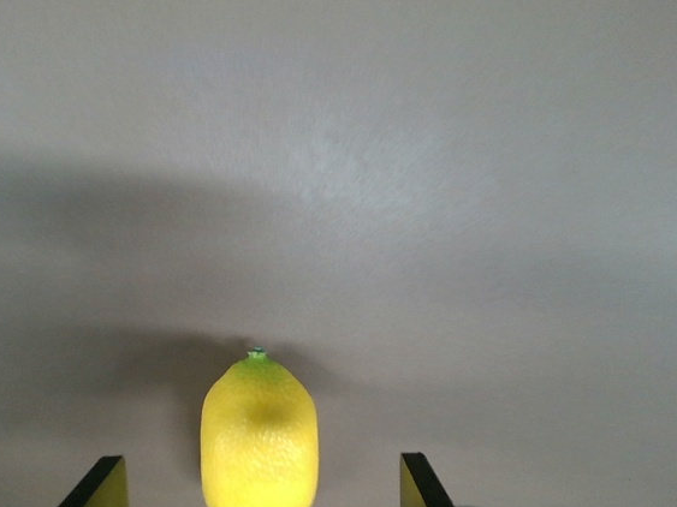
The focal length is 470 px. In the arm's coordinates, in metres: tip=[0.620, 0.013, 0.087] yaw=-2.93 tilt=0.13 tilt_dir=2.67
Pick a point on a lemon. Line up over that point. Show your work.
Lemon: at (259, 413)
Spot straight below the gripper: (260, 414)
Gap right in the image ≈ 0.000 m
Gap up in the image ≈ 0.000 m
Image right, in the arm's axes = (cos(yaw), sin(yaw)) = (cos(-2.93), sin(-2.93)) = (-0.978, -0.210)
Image up, in the arm's axes = (-sin(yaw), cos(yaw)) = (0.210, -0.978)
Move = gap right · image right + gap up · image up = 0.000 · (-0.978, -0.210) + 0.000 · (0.210, -0.978) = (0.000, 0.000) m
Goal = tip + move = (0.620, 0.013) + (0.000, 0.000) = (0.620, 0.013) m
Distance to move = √(0.000² + 0.000²) = 0.000 m
Lined up before moving (within 0.02 m)? 0.000 < 0.02, so yes
